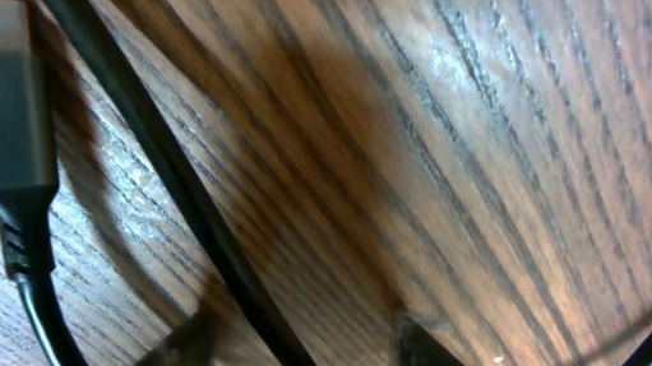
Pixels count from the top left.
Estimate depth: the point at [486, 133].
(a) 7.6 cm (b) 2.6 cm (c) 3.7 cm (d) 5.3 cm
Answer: (a) 7.6 cm
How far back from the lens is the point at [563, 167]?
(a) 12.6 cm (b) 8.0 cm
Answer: (b) 8.0 cm
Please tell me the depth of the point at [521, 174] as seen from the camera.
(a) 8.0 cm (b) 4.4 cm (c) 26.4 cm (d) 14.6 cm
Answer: (a) 8.0 cm
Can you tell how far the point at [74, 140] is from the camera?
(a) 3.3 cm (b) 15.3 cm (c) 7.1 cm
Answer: (c) 7.1 cm
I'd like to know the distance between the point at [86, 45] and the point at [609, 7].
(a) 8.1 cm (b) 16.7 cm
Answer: (a) 8.1 cm
